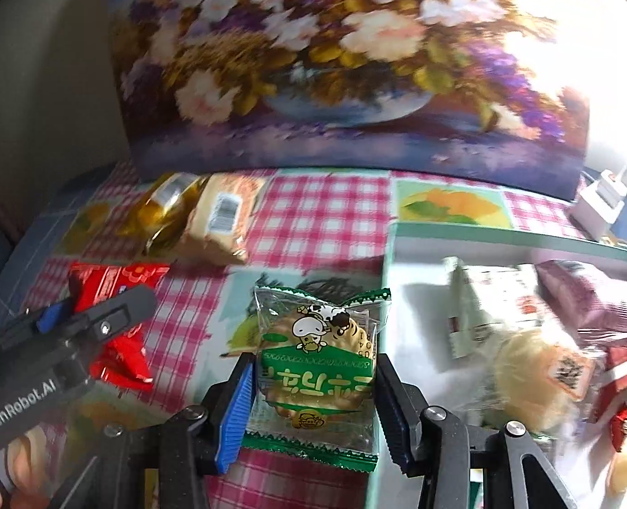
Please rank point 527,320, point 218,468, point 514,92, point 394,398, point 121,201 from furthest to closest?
point 121,201, point 514,92, point 527,320, point 394,398, point 218,468

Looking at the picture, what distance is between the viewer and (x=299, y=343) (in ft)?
0.37

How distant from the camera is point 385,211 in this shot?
0.797 feet

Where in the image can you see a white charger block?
(598, 205)

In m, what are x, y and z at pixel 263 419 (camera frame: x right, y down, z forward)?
(-0.022, 0.070, 0.103)

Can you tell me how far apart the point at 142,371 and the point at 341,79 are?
11.40 inches

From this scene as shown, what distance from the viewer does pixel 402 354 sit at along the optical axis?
15.6cm

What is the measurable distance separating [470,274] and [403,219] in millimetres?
87

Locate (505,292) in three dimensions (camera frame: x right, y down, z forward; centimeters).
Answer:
(12.4, 2.1, 15.0)

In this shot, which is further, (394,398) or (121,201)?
(121,201)

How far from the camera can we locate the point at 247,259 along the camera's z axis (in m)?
0.23

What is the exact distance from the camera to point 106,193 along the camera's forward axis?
385mm

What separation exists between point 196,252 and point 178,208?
7.0cm

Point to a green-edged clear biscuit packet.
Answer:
(317, 366)

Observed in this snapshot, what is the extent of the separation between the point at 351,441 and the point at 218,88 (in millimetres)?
342

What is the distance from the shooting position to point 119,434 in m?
0.06

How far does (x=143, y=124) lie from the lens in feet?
1.01

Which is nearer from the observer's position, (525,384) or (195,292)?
(525,384)

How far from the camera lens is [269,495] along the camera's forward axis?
11.2 cm
